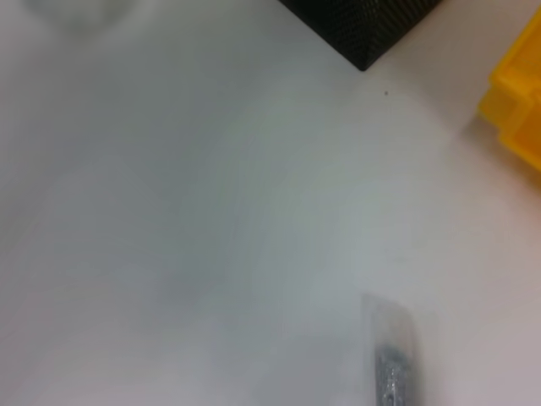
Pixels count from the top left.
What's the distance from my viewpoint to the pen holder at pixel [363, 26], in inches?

Roughly 8.2 in.

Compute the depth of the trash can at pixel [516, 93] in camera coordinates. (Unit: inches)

Roughly 6.7 in.

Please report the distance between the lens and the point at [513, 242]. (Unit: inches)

Roughly 8.5 in.

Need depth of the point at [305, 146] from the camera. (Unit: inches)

Roughly 9.1 in.

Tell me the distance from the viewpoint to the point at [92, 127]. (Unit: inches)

Roughly 9.4 in.

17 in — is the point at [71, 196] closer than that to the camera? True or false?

True.

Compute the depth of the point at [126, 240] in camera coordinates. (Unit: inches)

Roughly 8.8 in.

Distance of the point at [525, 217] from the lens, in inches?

Roughly 8.6 in.

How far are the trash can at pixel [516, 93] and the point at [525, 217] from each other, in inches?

Roughly 2.7 in.

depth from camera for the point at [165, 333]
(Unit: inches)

Roughly 8.4 in.

